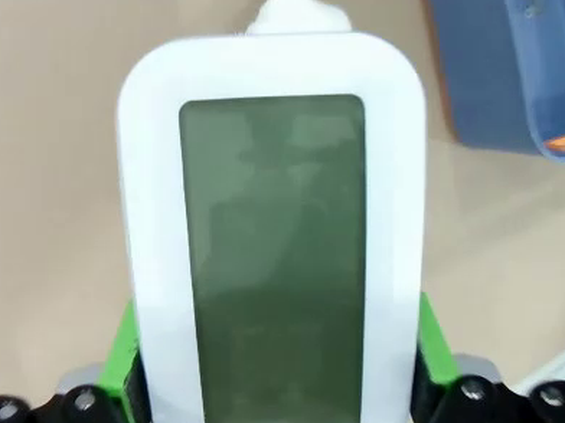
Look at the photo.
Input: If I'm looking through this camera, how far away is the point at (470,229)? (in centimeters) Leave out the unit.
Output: 43.1
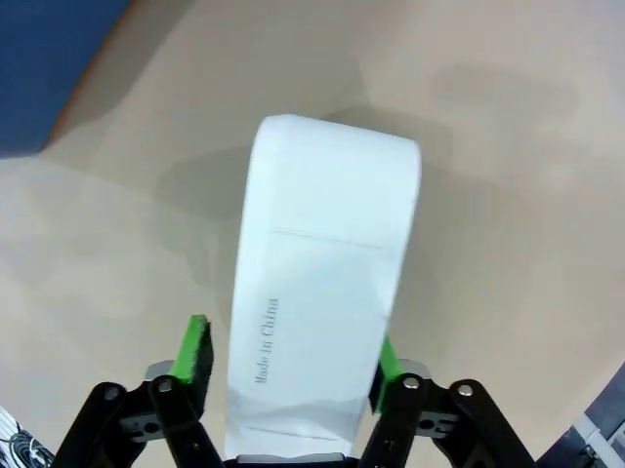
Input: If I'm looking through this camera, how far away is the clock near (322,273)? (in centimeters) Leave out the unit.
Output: 10.0
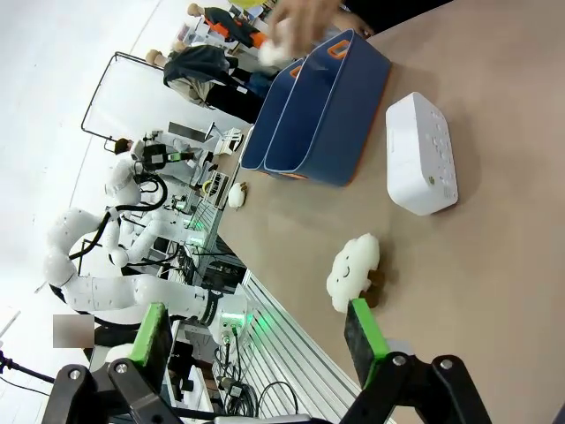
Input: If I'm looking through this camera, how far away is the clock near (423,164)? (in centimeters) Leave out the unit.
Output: 29.2
